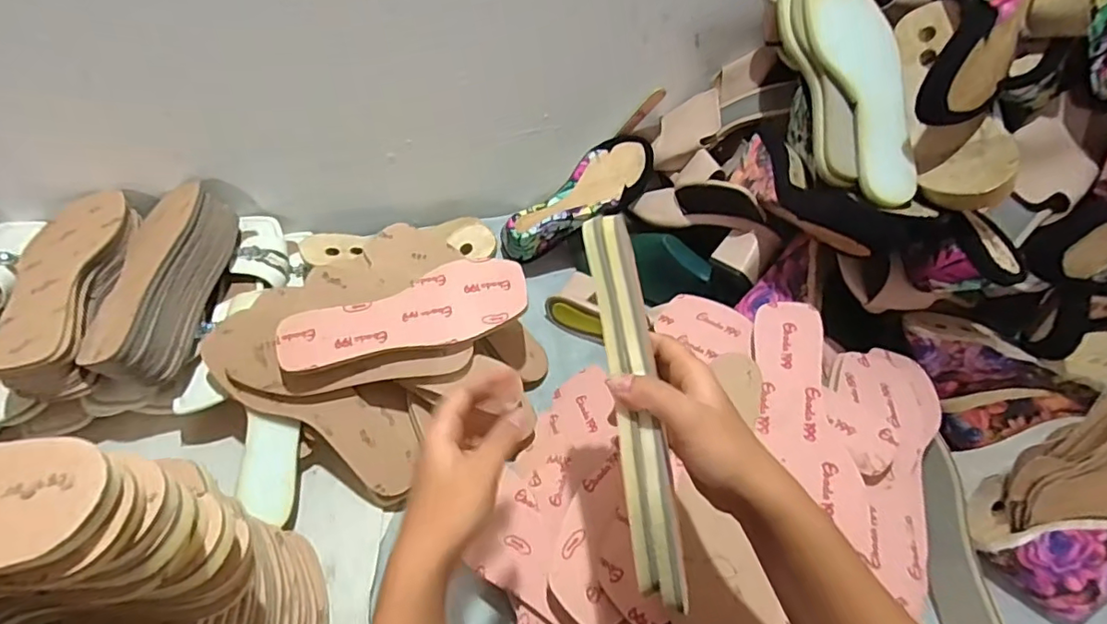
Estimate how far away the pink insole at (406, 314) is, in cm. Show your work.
Opposite edges: (275, 347), (526, 285)
Actual size ≈ 25.5 cm
Apparent size = sqrt((526 - 275)^2 + (347 - 285)^2) = 259 px
Focal length ≈ 570 px
Distance = focal length * actual size / apparent size = 570 * 25.5 / 259 = 56.1 cm
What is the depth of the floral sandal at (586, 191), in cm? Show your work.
Opposite edges: (510, 259), (649, 143)
Actual size ≈ 23.2 cm
Apparent size = sqrt((649 - 510)^2 + (259 - 143)^2) = 181 px
Distance = focal length * actual size / apparent size = 570 * 23.2 / 181 = 73.1 cm
